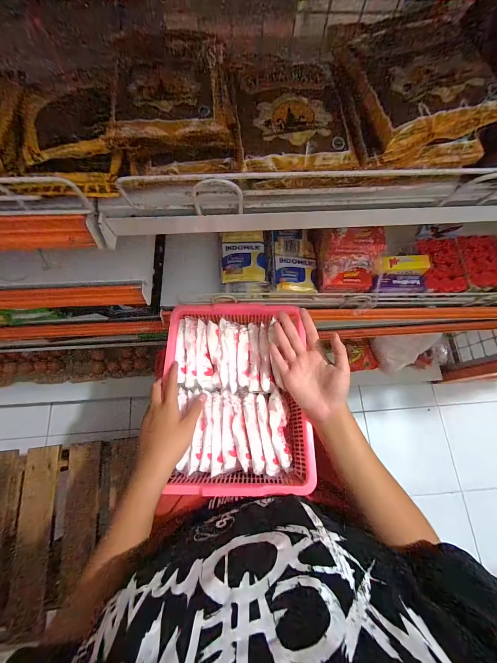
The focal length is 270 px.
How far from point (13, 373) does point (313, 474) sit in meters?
1.13

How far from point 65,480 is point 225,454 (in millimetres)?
468

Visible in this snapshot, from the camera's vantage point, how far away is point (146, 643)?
19.7 cm

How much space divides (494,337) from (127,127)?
108.7cm

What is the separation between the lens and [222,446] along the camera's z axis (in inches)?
15.81

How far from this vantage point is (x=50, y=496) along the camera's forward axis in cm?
60.0

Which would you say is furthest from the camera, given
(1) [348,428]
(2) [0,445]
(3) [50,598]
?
(2) [0,445]

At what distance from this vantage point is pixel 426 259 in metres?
0.45

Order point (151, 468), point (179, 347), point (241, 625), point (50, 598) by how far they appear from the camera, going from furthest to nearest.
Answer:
point (50, 598) > point (179, 347) > point (151, 468) > point (241, 625)

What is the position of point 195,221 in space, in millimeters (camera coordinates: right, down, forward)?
(-98, -203, 495)

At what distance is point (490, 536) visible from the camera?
3.363 ft

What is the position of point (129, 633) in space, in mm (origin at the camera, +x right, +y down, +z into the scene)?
(-92, 234, 207)

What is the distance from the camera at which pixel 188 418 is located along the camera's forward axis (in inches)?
15.35

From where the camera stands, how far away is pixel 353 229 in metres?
0.40

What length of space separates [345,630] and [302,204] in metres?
0.34

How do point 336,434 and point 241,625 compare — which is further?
point 336,434

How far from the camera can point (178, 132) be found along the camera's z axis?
0.713ft

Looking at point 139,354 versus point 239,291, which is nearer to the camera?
point 239,291

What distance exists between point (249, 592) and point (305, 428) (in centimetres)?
21.6

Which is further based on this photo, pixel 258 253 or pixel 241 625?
pixel 258 253

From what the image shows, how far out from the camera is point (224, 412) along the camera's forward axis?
423 mm

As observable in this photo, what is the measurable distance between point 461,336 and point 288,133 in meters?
1.04

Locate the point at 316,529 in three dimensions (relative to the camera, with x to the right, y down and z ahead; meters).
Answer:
(0.068, 0.200, 0.270)
